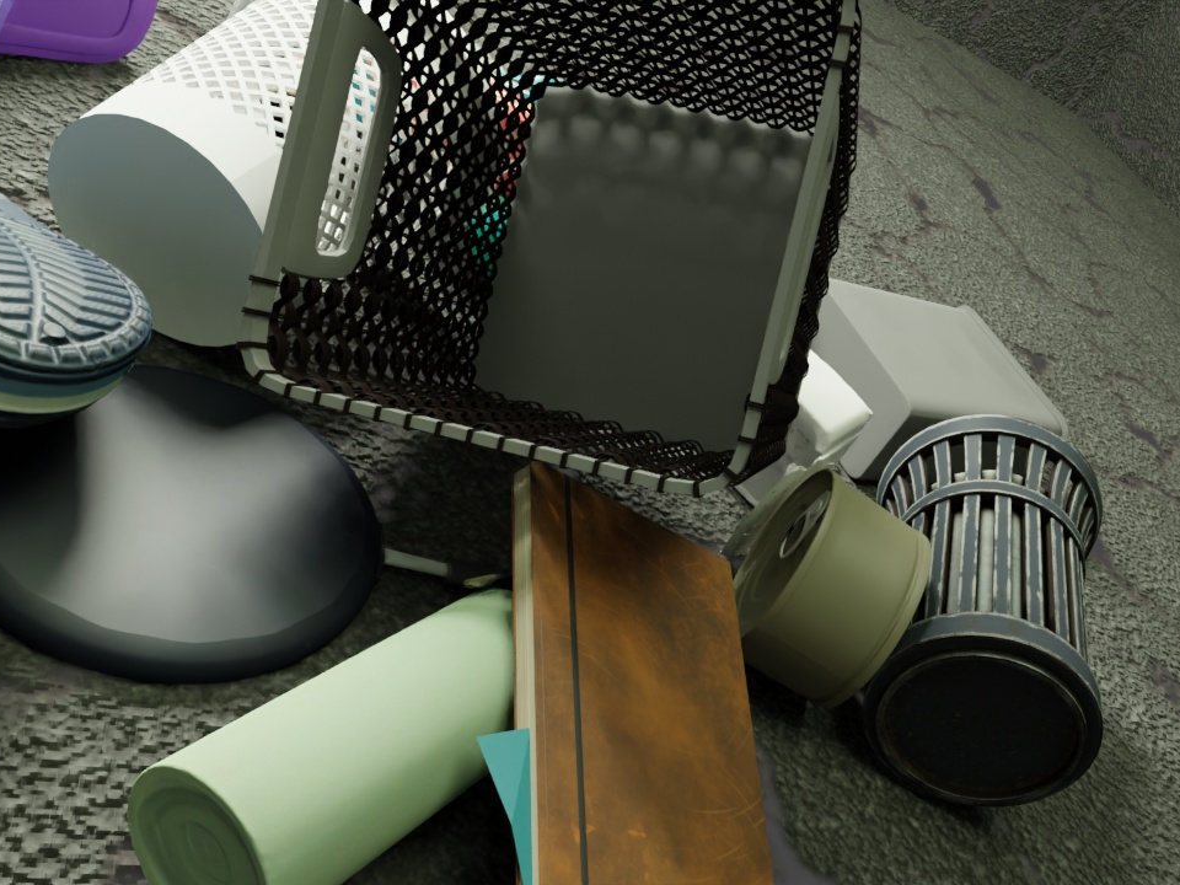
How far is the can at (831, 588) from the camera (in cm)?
68.6
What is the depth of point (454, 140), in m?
0.871
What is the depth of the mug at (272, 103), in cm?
82.2
